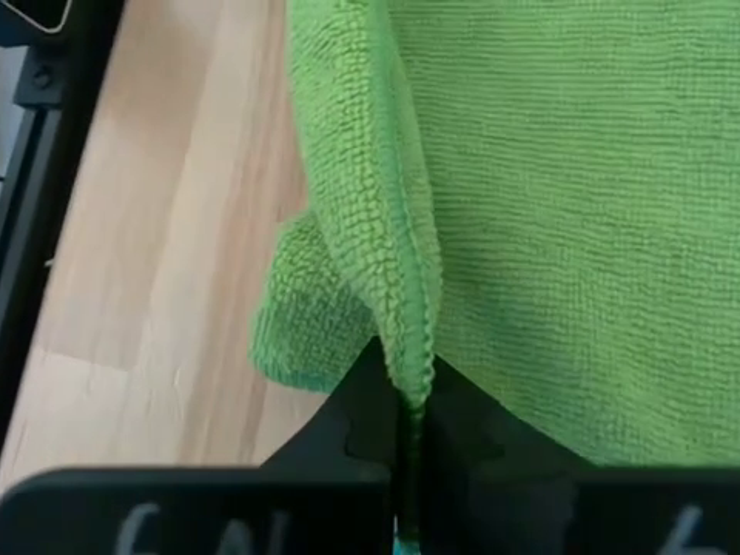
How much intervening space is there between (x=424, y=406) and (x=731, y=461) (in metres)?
0.073

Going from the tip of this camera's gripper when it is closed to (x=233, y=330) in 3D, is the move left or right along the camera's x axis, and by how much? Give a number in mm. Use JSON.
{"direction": "left", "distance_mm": 48}

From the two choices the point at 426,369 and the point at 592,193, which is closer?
the point at 426,369

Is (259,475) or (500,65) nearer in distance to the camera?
(259,475)

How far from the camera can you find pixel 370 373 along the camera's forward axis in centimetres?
8.4

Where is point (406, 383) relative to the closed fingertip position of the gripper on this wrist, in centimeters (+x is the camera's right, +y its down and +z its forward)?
(-0.2, -0.1, -2.7)

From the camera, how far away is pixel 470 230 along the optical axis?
12.8cm

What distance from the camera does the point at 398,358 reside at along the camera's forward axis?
92mm

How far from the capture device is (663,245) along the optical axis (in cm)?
11.6

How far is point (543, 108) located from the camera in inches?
5.18

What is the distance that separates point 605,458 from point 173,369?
11.9 cm

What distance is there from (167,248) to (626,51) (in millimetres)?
142

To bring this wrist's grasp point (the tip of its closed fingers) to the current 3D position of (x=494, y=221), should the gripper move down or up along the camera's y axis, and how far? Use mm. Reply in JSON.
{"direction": "up", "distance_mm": 33}

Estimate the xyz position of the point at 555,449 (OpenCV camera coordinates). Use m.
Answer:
(0.023, 0.021, 0.062)

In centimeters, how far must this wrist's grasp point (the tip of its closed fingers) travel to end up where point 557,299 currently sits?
4.0

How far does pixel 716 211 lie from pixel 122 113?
182 millimetres

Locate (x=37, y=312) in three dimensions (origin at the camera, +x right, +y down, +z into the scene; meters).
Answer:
(-0.119, 0.012, 0.175)

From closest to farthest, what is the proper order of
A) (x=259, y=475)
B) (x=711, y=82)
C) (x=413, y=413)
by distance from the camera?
(x=259, y=475), (x=413, y=413), (x=711, y=82)

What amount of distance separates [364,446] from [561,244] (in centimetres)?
8.2

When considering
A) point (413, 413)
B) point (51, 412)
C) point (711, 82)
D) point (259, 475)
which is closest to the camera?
point (259, 475)

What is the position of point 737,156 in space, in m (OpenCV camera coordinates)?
(0.084, -0.028, 0.115)

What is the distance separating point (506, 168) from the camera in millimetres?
130

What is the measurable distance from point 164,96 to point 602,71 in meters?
0.137

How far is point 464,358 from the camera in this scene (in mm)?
124

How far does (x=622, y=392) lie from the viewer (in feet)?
0.367

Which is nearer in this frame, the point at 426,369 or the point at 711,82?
the point at 426,369

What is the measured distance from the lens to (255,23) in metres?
0.163
